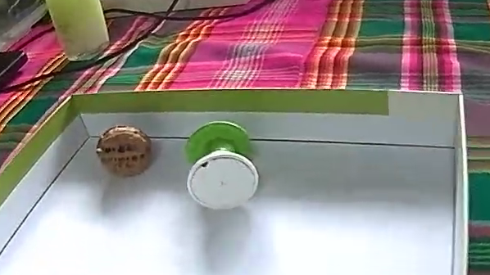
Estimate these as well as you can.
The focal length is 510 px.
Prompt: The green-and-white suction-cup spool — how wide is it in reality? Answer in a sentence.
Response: I'd estimate 3.0 cm.

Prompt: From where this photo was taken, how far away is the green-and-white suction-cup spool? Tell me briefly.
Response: Maybe 23.8 cm.

